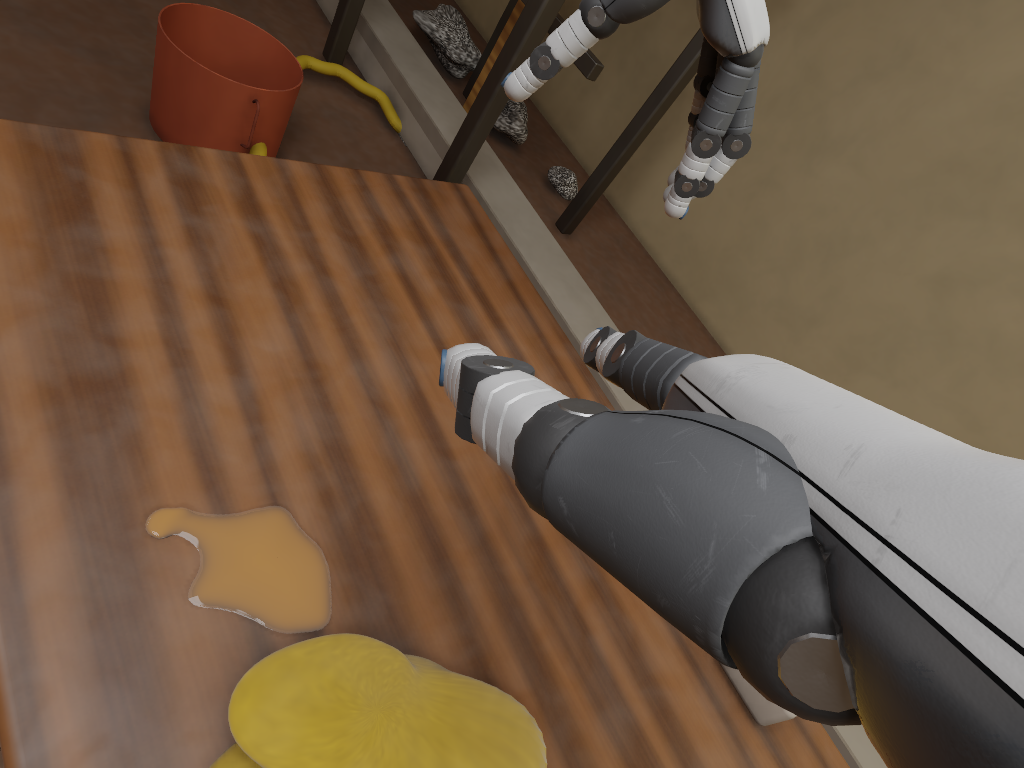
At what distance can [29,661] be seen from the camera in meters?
0.303

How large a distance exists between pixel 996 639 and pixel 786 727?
60.0cm

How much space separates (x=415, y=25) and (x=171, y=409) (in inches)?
113.43

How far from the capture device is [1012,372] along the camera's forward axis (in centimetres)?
175.7

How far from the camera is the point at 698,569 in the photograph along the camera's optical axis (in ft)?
0.327

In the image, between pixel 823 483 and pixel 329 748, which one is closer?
pixel 823 483

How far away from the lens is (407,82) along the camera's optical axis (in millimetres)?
1988

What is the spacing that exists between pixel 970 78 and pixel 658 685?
2.105 metres

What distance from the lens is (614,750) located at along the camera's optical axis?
1.457 feet

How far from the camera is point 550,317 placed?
752mm

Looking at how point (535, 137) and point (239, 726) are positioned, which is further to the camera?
point (535, 137)

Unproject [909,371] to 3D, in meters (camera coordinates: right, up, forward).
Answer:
(1.319, 0.041, 1.945)

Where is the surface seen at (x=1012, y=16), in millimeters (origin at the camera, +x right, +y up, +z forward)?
(1418, 1041, 1660)

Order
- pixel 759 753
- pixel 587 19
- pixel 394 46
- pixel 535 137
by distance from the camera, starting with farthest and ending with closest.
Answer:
pixel 535 137 > pixel 394 46 > pixel 759 753 > pixel 587 19

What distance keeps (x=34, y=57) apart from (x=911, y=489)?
6.277ft

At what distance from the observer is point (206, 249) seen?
1.719ft

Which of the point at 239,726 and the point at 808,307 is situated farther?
the point at 808,307

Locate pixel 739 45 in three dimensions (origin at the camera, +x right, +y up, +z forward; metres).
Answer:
(0.156, 0.232, 0.401)

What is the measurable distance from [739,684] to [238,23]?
1761 millimetres

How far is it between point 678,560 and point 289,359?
18.00 inches

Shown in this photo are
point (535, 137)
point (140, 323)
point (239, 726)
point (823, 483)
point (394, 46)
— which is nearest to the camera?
point (823, 483)

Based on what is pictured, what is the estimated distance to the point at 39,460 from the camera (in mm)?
359

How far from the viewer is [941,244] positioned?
1841mm
